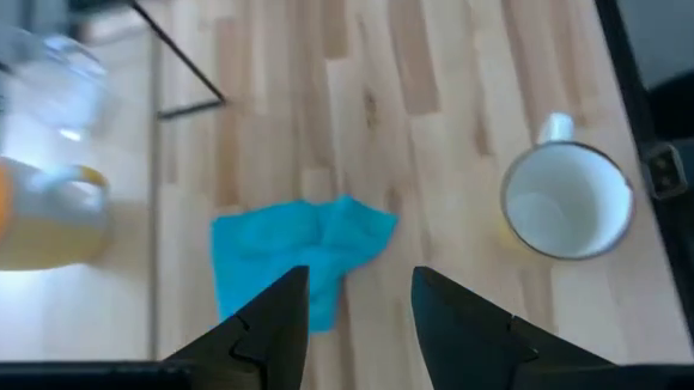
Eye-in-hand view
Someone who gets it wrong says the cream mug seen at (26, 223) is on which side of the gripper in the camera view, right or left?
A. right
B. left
A
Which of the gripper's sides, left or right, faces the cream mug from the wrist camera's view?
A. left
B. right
A
